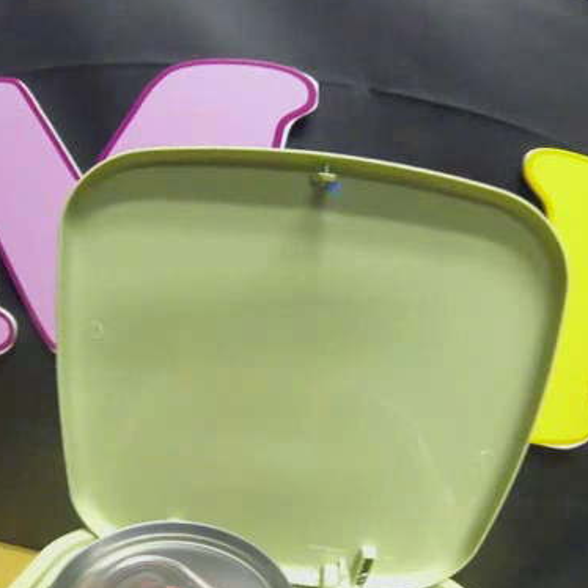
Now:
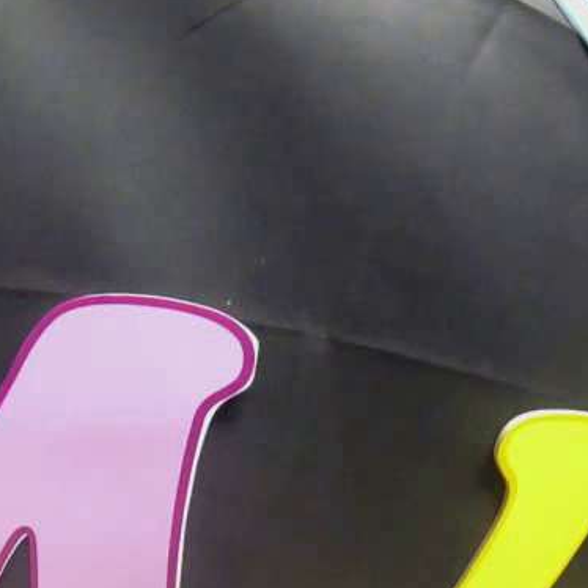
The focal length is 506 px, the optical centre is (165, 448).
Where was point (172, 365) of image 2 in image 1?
[256, 98]
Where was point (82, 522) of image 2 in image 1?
hidden
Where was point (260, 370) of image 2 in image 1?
[321, 101]
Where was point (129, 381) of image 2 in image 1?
[224, 113]
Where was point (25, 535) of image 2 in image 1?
hidden
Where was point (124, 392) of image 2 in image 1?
[221, 120]
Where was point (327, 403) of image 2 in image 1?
[375, 128]
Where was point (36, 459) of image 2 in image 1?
hidden
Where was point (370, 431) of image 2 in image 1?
[413, 151]
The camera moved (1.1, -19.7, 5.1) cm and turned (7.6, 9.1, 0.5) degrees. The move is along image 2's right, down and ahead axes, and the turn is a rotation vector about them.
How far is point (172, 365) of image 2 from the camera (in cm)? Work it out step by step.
Match in image 1: (256, 98)
Lens distortion: too large to triangulate
Depth ≈ 27.3 cm
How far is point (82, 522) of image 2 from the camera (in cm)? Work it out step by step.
Match in image 1: hidden, so can't triangulate
Depth ≈ 31.7 cm
